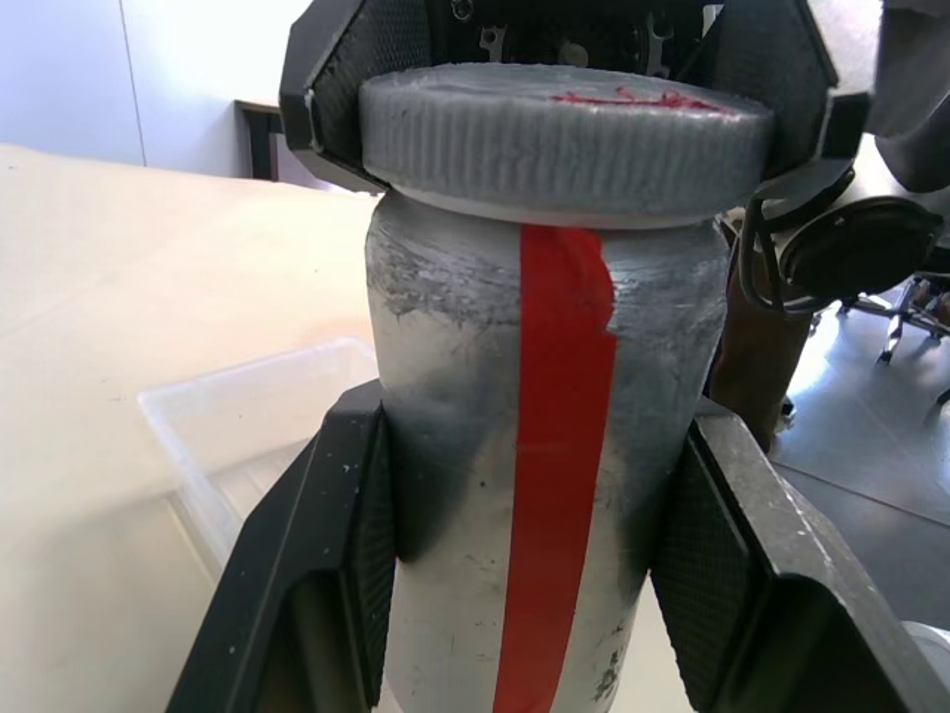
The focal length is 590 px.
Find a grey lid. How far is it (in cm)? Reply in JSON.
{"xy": [549, 144], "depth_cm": 5.5}
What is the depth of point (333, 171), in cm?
6.8
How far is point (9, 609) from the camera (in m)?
0.186
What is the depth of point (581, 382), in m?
0.063
